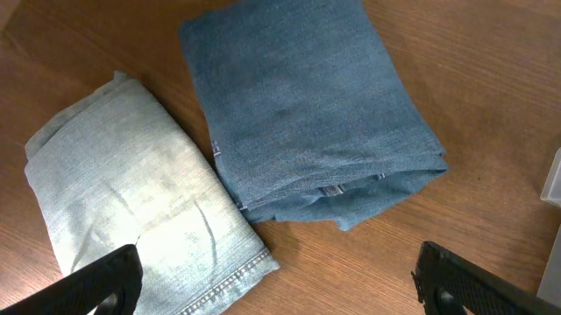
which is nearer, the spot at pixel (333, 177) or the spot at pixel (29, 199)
The spot at pixel (333, 177)
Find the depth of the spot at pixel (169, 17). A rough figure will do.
35 cm
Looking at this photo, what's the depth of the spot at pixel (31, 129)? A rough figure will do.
33 cm
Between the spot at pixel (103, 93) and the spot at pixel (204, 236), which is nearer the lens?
The spot at pixel (204, 236)
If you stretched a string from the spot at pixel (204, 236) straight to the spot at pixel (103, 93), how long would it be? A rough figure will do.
19 cm
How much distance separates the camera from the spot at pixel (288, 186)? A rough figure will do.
23 cm
